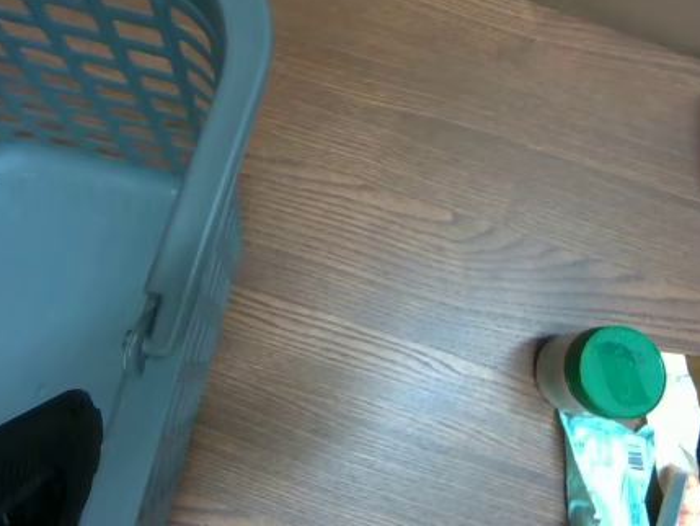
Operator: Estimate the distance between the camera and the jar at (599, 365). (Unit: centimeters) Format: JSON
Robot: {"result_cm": 37.6}
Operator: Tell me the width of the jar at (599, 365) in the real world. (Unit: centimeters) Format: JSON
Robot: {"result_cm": 6.0}
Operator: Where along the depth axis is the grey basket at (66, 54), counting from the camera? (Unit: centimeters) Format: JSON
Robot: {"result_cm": 28.9}
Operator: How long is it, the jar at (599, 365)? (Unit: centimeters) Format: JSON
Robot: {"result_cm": 9.7}
